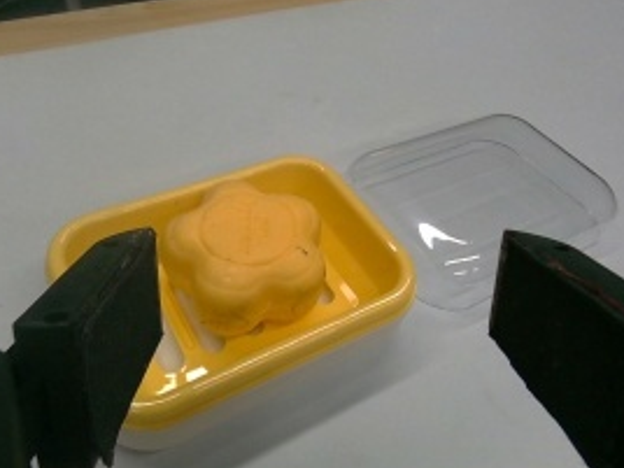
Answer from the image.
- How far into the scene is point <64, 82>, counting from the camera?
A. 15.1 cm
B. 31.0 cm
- B.
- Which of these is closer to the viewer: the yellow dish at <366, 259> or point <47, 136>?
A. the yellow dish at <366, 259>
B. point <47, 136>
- A.
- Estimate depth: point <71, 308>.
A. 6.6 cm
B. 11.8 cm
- A.
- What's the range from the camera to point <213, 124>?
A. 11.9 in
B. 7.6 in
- A.
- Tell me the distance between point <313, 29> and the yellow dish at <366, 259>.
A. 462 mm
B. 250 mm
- B.
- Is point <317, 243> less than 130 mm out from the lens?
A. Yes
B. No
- B.
